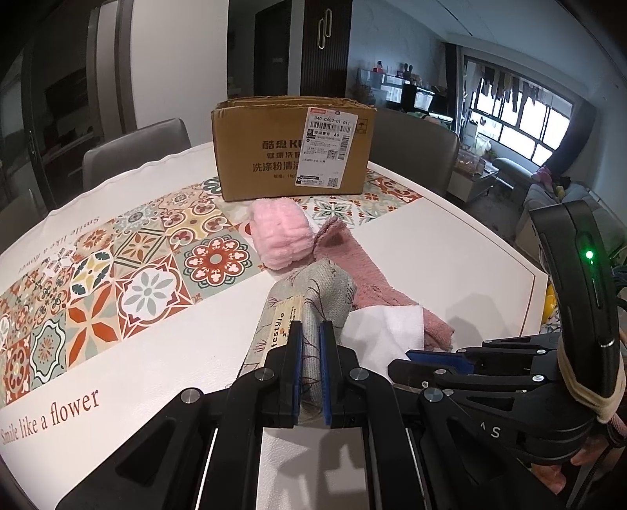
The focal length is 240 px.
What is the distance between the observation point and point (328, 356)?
0.288 feet

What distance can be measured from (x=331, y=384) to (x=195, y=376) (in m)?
0.146

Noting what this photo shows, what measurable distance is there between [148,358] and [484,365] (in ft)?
0.894

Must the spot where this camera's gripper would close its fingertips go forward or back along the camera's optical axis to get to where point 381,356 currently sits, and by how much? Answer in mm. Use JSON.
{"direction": "forward", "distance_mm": 40}

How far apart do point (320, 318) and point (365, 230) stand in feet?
0.744

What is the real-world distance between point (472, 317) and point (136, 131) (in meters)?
0.901

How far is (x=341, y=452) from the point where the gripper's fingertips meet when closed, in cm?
9.9

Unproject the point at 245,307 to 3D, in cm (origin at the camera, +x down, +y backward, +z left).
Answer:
(3.9, -22.2, 6.2)

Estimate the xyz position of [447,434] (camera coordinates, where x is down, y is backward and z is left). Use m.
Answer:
(0.046, -0.046, -0.038)

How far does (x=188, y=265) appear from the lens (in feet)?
0.840

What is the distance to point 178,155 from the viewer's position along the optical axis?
0.556m

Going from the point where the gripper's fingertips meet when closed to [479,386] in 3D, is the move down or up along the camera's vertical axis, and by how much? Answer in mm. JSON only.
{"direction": "down", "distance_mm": 24}

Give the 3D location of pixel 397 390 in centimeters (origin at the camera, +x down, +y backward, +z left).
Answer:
(4.3, -7.2, -3.0)

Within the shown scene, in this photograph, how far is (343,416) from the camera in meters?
0.063

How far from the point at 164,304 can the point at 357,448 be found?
8.72 inches

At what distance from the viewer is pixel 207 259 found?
266 millimetres

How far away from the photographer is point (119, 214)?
0.341 metres

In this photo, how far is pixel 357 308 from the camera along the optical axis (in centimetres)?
21.3

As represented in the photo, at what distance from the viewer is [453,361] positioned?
13.4cm

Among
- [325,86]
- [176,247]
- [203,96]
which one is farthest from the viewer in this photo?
[325,86]

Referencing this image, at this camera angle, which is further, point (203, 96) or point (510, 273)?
point (203, 96)

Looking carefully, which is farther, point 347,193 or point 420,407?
point 347,193

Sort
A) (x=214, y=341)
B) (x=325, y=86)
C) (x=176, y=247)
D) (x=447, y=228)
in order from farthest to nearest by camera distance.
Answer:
1. (x=325, y=86)
2. (x=447, y=228)
3. (x=176, y=247)
4. (x=214, y=341)

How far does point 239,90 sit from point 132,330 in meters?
4.073

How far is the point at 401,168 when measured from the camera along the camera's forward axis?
52.9 cm

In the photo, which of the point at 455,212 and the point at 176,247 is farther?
the point at 455,212

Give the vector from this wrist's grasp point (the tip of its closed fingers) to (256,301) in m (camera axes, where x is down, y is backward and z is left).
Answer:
(-0.001, -0.097, 0.052)
